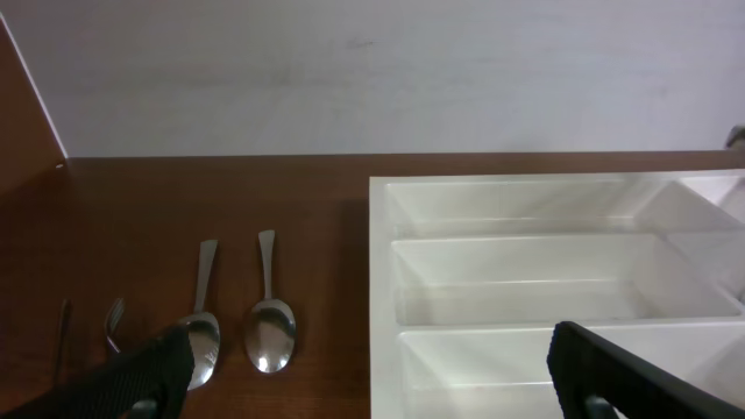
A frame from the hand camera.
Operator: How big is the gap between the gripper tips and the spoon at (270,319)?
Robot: about 23.1cm
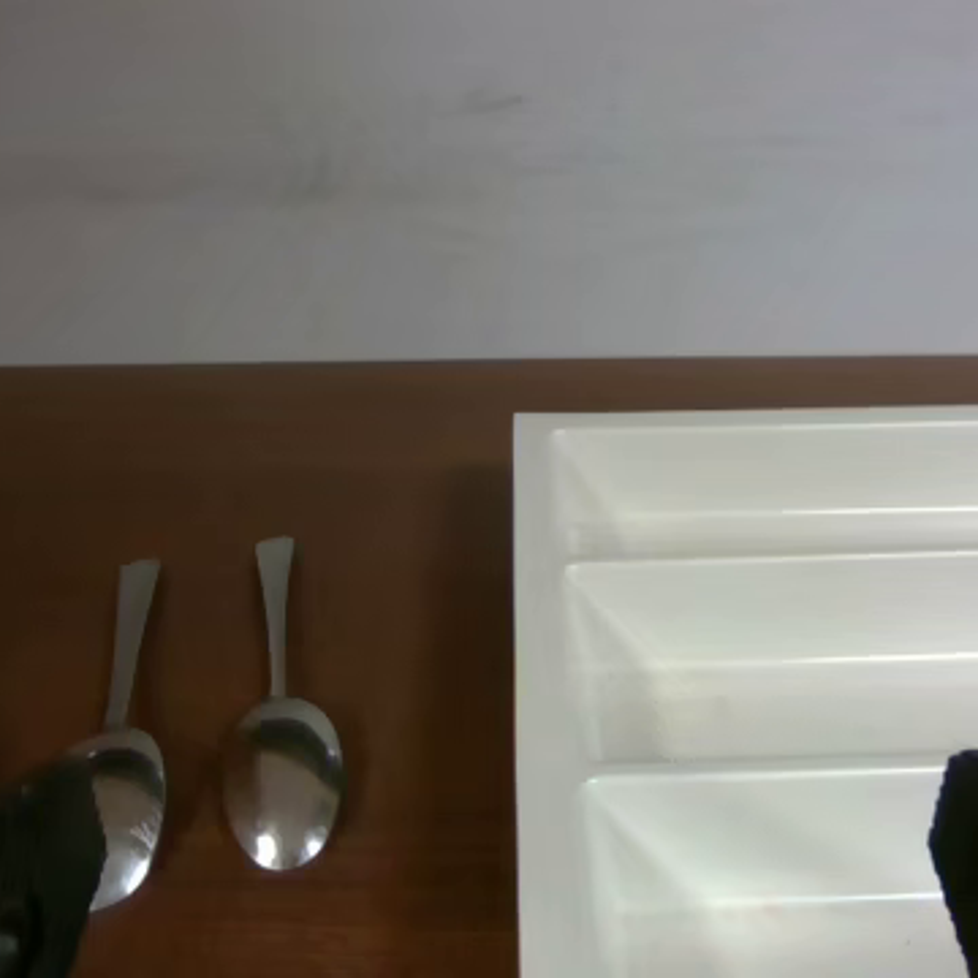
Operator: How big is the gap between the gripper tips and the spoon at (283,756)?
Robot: about 22.8cm
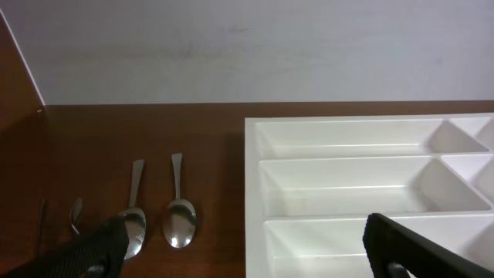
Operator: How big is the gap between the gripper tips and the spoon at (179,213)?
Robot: about 23.1cm
